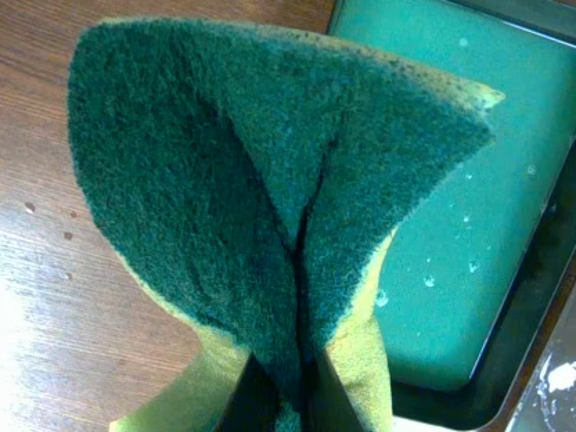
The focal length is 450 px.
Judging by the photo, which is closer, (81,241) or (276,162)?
(276,162)

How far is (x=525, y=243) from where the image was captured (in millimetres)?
312

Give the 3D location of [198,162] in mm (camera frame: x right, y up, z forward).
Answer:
(-17, 10, 84)

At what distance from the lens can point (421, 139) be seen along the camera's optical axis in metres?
0.081

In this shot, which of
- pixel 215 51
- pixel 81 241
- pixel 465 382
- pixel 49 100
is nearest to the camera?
pixel 215 51

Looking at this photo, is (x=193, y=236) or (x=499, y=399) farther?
(x=499, y=399)

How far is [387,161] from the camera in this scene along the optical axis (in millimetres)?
83

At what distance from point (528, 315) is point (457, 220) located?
7.8 cm

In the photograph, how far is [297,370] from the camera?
0.282 ft

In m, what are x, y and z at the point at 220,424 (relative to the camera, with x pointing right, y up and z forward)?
(-0.010, -0.030, 0.065)

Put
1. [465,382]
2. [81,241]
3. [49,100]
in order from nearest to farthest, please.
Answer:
1. [49,100]
2. [81,241]
3. [465,382]

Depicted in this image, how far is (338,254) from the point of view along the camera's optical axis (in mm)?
86

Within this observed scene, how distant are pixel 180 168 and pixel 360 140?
0.111ft

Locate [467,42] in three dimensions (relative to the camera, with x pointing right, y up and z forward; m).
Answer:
(0.114, 0.110, 0.281)

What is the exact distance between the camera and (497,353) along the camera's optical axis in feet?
1.037

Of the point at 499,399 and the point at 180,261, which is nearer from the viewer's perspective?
the point at 180,261

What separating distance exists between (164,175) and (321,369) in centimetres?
4.6

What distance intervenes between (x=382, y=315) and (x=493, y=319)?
8.2cm

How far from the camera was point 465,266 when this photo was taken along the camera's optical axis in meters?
0.316

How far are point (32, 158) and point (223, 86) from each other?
265 millimetres

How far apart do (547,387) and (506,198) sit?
159 millimetres

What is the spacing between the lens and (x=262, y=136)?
0.278 ft

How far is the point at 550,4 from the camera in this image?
0.826 ft
